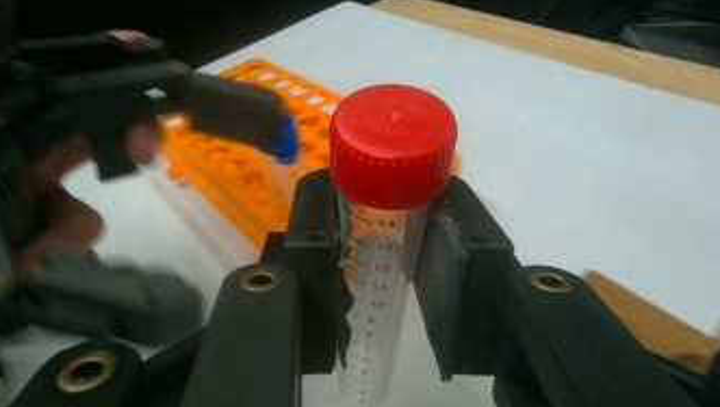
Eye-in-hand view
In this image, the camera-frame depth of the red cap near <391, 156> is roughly 6.3 centimeters.
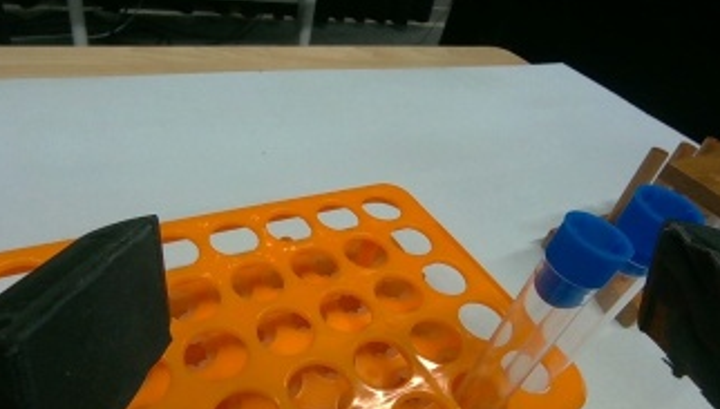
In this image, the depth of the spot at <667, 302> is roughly 7.8 centimeters.
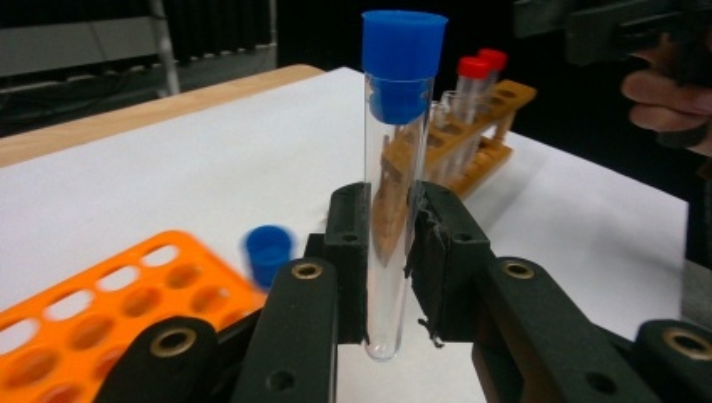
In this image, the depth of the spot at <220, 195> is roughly 32.0 centimeters.
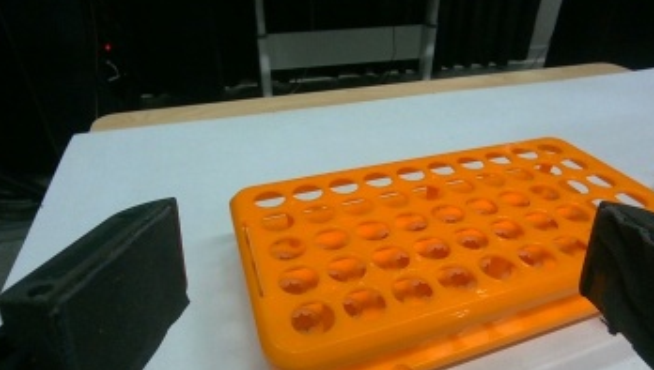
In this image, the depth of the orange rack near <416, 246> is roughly 20.5 centimeters.
